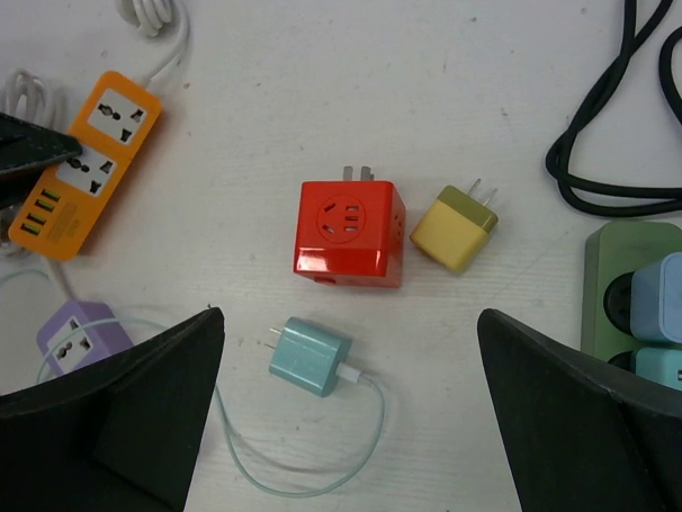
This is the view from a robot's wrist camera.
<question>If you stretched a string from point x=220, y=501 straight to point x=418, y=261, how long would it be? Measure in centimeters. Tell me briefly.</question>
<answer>That's roughly 22.6 cm.</answer>
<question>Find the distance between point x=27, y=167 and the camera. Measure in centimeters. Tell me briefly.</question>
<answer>Roughly 32.6 cm.</answer>
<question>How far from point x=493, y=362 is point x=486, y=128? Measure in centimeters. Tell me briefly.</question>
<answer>approx 22.6 cm</answer>
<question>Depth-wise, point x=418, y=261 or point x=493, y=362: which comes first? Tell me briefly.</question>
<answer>Should be point x=493, y=362.</answer>
